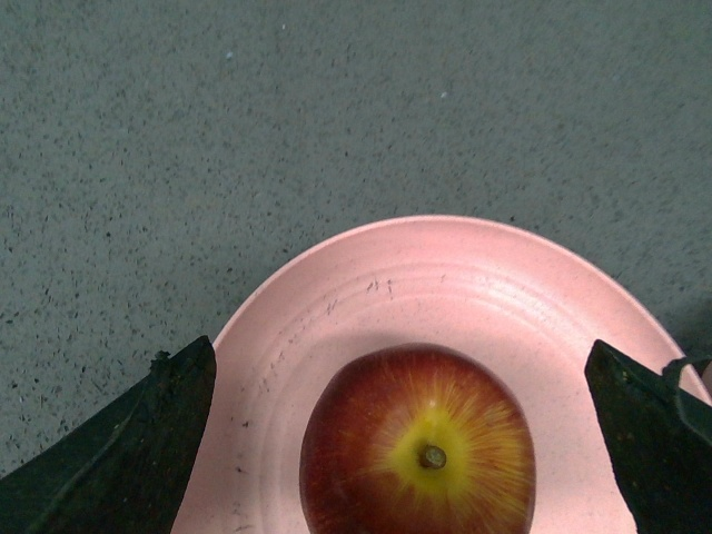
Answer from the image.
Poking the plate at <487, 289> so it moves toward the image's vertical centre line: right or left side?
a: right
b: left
a
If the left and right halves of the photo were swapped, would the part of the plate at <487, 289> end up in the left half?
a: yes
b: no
a
